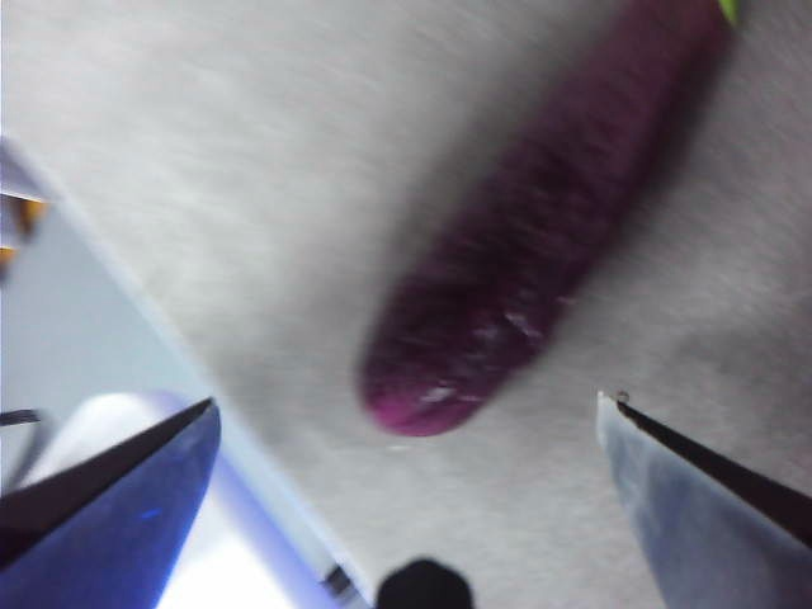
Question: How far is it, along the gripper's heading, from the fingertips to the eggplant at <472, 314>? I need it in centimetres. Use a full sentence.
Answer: Ignoring sideways offset, the eggplant at <472, 314> is ahead of the fingertips along the gripper's pointing direction by 2.0 cm.

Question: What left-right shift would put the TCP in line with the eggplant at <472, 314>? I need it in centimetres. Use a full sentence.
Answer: The side-to-side move that centers the gripper on the eggplant at <472, 314> is 1.5 cm to the right.

